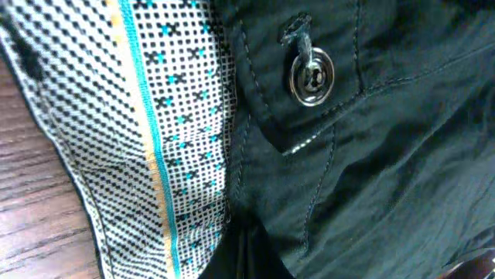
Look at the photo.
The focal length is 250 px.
closest to claw, the metal button at column 311, row 77 or the black cloth at column 387, row 170 = metal button
